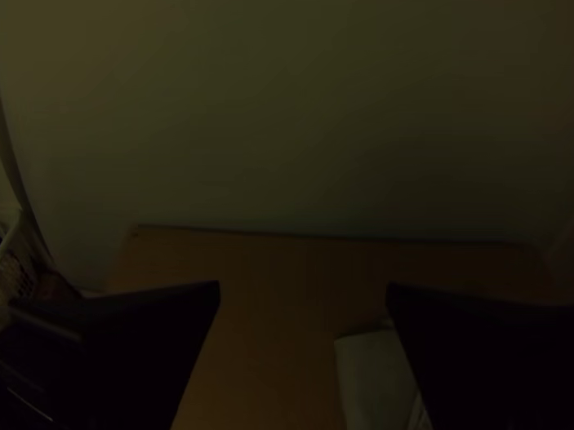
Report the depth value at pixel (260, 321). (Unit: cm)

45.5 centimetres

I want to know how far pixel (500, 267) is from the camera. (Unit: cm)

61.5 centimetres

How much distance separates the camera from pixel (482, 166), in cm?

53.4 centimetres

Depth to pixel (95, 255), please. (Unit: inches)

26.1 inches

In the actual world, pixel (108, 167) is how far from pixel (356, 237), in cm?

58.1 centimetres

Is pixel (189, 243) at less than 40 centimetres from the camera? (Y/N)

N

